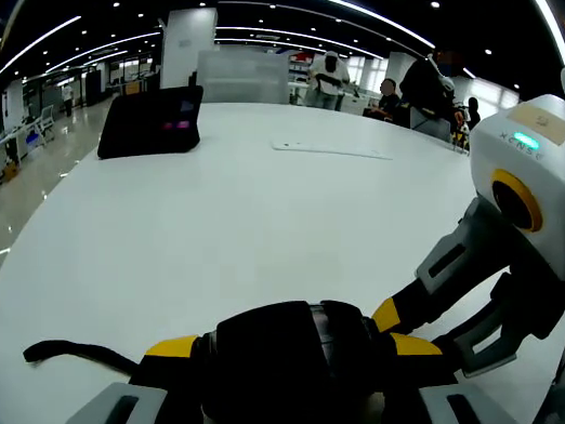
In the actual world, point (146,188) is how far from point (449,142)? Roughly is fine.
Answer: That's roughly 171 cm.
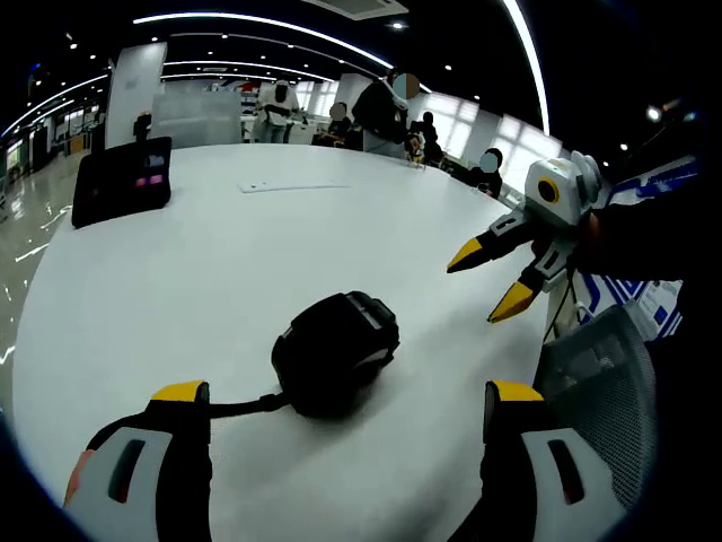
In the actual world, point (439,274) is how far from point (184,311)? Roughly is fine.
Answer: That's roughly 36 cm.
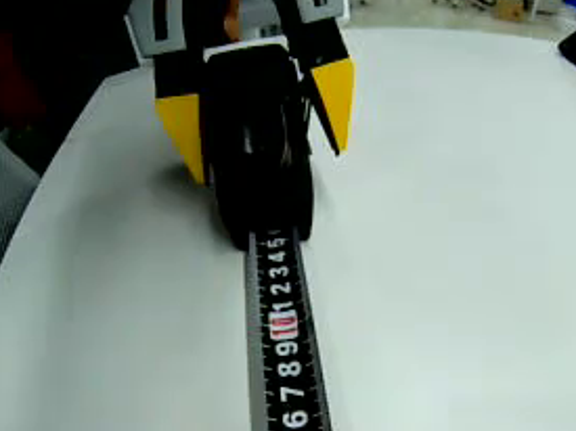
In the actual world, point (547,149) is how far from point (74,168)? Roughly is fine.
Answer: That's roughly 34 cm.
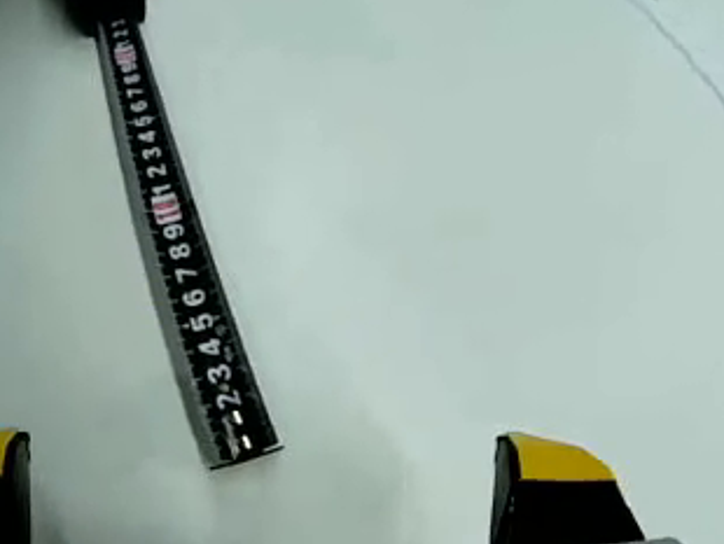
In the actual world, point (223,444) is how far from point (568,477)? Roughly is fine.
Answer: That's roughly 11 cm.
